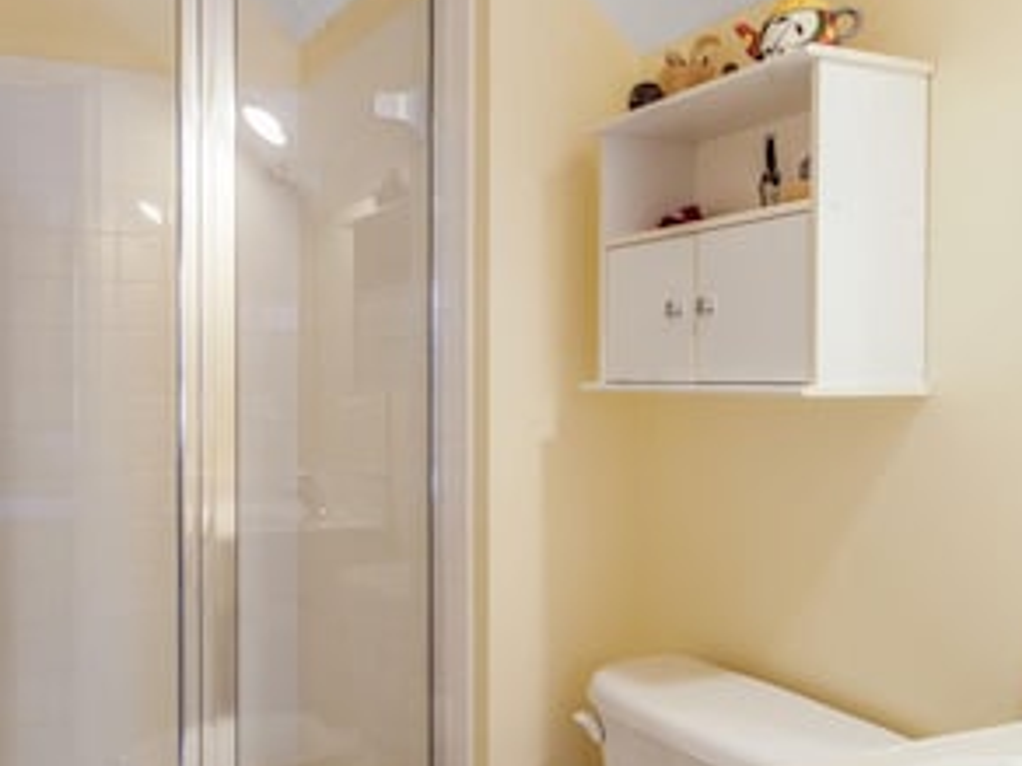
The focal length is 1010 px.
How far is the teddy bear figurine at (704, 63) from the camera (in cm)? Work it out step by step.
Opposite edges: (657, 78), (739, 46)
Real span ≈ 13.9 cm
Span in pixels = √((739 − 657)² + (78 − 46)²) = 88 px
Depth = focal length × real span ÷ span in pixels = 1010 × 13.9 ÷ 88 = 159.5 cm
